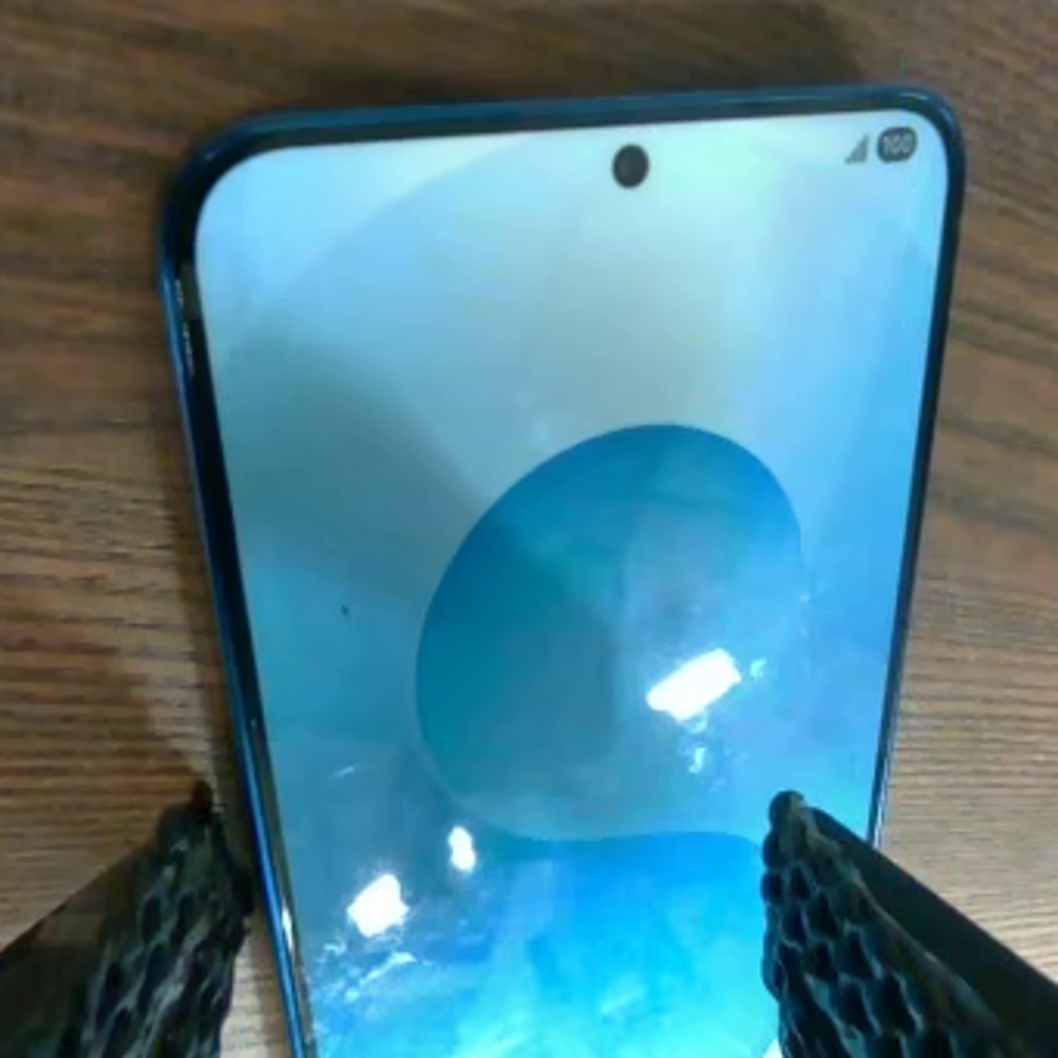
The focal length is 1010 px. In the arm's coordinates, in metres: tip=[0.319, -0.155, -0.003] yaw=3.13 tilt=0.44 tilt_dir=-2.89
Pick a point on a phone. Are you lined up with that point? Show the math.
Phone: pixel (560, 318)
Where the gripper would land: (465, 818)
Gap right in the image: about 0.008 m
Gap up in the image: about 0.050 m
Image right, in the arm's axes = (cos(yaw), sin(yaw)) = (cos(3.13), sin(3.13)) = (-1.000, 0.012)
Image up, in the arm's axes = (-sin(yaw), cos(yaw)) = (-0.012, -1.000)
Move = gap right * image right + gap up * image up = 0.008 * (-1.000, 0.012) + 0.050 * (-0.012, -1.000) = (-0.009, -0.050) m
Target = tip + move = (0.319, -0.155) + (-0.009, -0.050) = (0.310, -0.205) m
Length of the move = sqrt((-0.009)^2 + (-0.050)^2) = 0.051 m
Lined up (within 0.02 m)? 0.051 >= 0.02, so no
